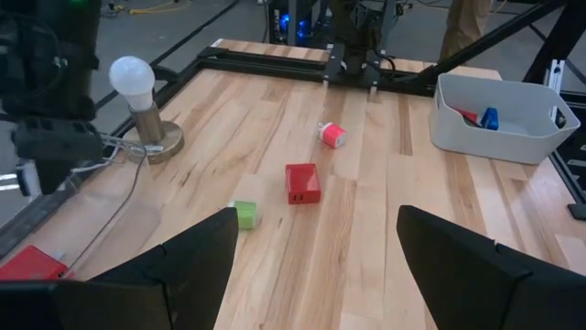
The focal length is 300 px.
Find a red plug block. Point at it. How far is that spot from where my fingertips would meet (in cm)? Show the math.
Where the fingertips would meet: pixel (322, 220), depth ≈ 11.0 cm
Red plug block: pixel (304, 191), depth ≈ 41.9 cm
Ahead = object depth − fingertip depth = 41.9 − 11.0 = 30.9 cm
Right of the fingertips ≈ 0.3 cm
Down from the fingertips ≈ 1.3 cm
Total distance = √(ahead² + right² + down²) = √(30.9² + 0.3² + 1.3²) = 30.9 cm
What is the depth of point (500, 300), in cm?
6.1
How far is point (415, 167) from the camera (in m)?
0.498
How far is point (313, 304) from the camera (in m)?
0.329
